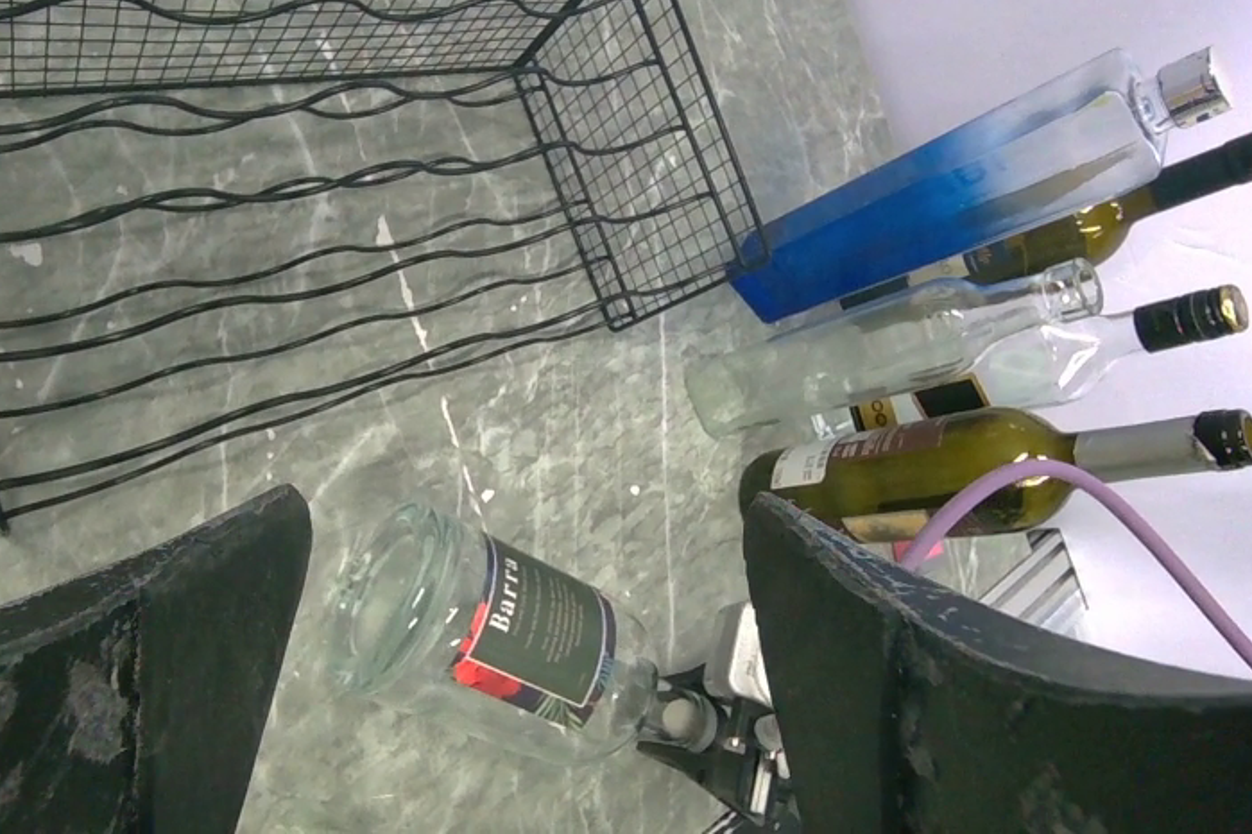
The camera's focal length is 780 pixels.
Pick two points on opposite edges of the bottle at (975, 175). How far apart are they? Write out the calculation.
True size ≈ 7.3 cm
Opposite edges: (953, 131), (1005, 235)
Apparent size = √((1005 - 953)² + (235 - 131)²) = 116 px
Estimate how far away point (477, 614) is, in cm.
33.5
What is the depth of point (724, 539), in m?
0.559
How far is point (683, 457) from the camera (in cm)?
55.2
